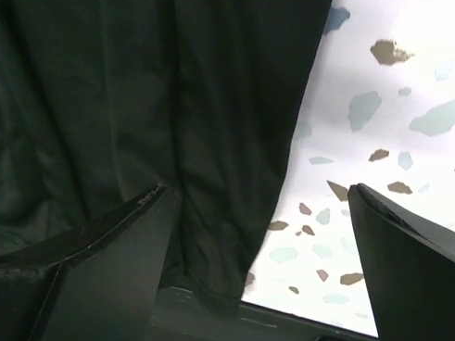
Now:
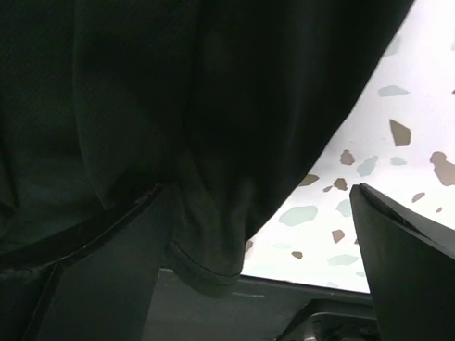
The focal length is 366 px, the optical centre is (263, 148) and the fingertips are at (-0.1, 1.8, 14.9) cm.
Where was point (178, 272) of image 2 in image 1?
[195, 294]
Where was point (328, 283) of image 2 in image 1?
[331, 320]
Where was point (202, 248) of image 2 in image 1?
[208, 274]
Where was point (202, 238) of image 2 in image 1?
[208, 267]
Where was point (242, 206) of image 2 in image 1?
[230, 243]
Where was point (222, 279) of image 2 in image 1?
[224, 300]
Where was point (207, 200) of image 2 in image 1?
[208, 237]
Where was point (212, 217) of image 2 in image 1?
[213, 250]
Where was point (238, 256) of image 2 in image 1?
[235, 282]
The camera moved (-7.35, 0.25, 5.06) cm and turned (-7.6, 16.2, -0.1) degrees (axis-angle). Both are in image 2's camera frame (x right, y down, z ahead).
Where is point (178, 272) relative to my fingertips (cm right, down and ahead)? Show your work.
Same point in image 1: (195, 294)
Lens distortion: small
Without the rotation = (195, 294) rotated by (7.6, -16.2, 0.1) degrees = (84, 251)
Shift in x = 84 - 178 = -94 px
Pixels from centre = 84 - 263 = -179 px
Depth = (focal length * move right - pixels from centre * move ahead) / shift = (366 * (-7.35) - (-179) * 5.06) / (-94) = (-2690.1 - (-905.74)) / (-94) = -1784.36 / (-94) = 19.0 cm
Right of the camera = (x - centre x) * depth / focal length = (178 - 263) * 19.0 / 366 = -4.4 cm
Down from the camera = (y - centre y) * depth / focal length = (272 - 148) * 19.0 / 366 = 6.4 cm
From the fingertips = (right, down, depth) - fingertips = (-4.4, 6.4, 19.0) - (-0.1, 1.8, 14.9) = (-4.3, 4.6, 4.1) cm
Between the fingers? no
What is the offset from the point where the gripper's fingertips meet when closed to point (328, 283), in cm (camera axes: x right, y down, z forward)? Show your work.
Same point in image 1: (331, 320)
Lens distortion: small
Without the rotation = (331, 320) rotated by (7.6, -16.2, 0.1) degrees = (225, 262)
Shift in x = 225 - 328 = -103 px
Pixels from centre = 225 - 263 = -38 px
Depth = (focal length * move right - pixels from centre * move ahead) / shift = (366 * (-7.35) - (-38) * 5.06) / (-103) = (-2690.1 - (-192.28)) / (-103) = -2497.82 / (-103) = 24.3 cm
Right of the camera = (x - centre x) * depth / focal length = (328 - 263) * 24.3 / 366 = 4.3 cm
Down from the camera = (y - centre y) * depth / focal length = (283 - 148) * 24.3 / 366 = 9.0 cm
From the fingertips = (right, down, depth) - fingertips = (4.3, 9.0, 24.3) - (-0.1, 1.8, 14.9) = (4.4, 7.2, 9.4) cm
Between the fingers? no
